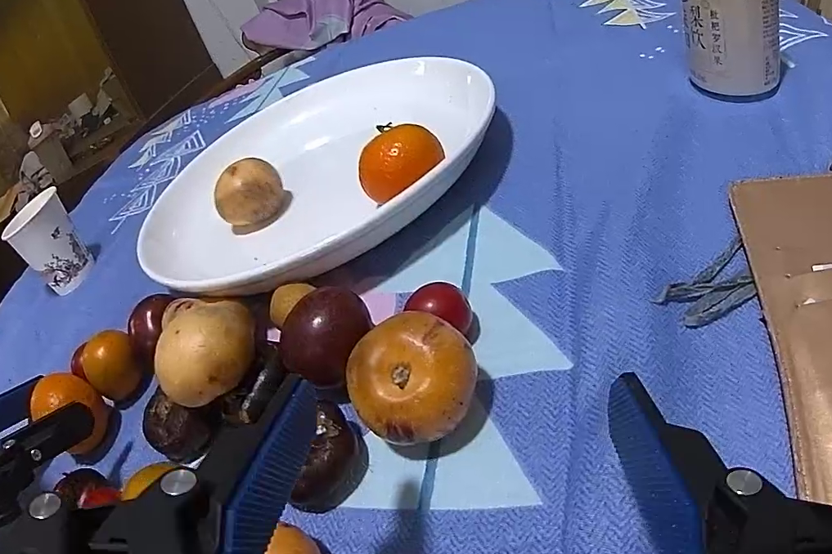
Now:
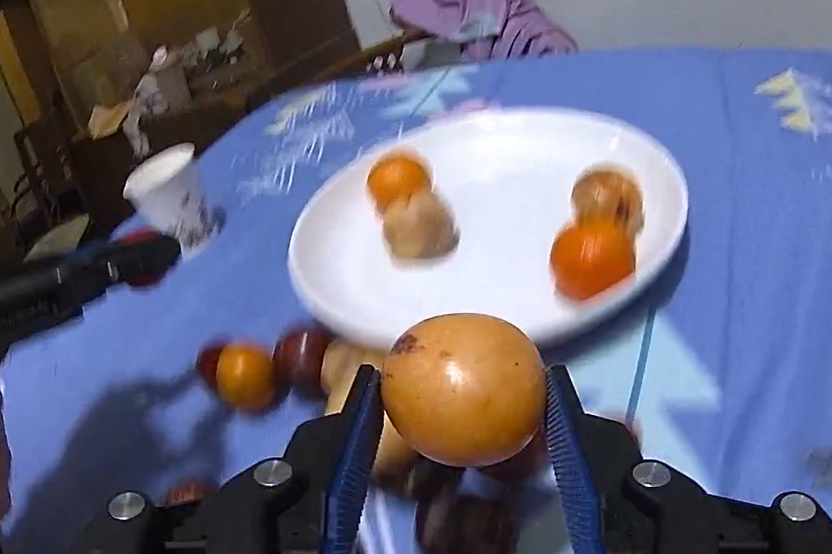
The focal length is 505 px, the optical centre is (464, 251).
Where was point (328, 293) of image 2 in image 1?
[175, 271]
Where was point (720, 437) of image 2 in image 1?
[564, 296]
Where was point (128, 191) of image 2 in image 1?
[6, 238]
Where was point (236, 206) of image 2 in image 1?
[108, 235]
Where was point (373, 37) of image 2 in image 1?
[232, 66]
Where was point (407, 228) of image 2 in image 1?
[237, 197]
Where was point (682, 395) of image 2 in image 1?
[518, 270]
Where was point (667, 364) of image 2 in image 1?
[497, 246]
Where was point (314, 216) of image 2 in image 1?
[159, 212]
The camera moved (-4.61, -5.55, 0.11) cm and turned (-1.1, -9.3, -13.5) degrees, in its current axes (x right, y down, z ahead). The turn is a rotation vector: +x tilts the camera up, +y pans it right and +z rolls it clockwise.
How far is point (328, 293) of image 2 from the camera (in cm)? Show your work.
Same point in image 1: (175, 271)
Lens distortion: too large to triangulate
Estimated depth ≈ 28.8 cm
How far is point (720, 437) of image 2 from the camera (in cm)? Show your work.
Same point in image 1: (564, 296)
Lens distortion: too large to triangulate
Estimated depth ≈ 19.2 cm
